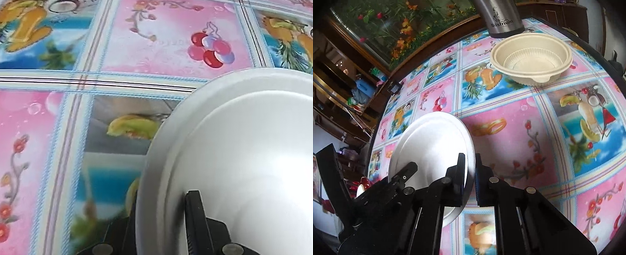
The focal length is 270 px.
Q1. How far is the white foam plate at pixel (285, 177) from me, looking through this camera?
A1. Roughly 14.3 centimetres from the viewpoint.

Q2. Estimate how far from the lens pixel (293, 130) is.
A2. About 14.1 centimetres.

Q3. Tell me the distance from the viewpoint to pixel (257, 184).
A3. Approximately 14.1 centimetres.

Q4. Which one is more in the foreground, pixel (169, 21) or pixel (257, 168)?
A4. Closer: pixel (257, 168)

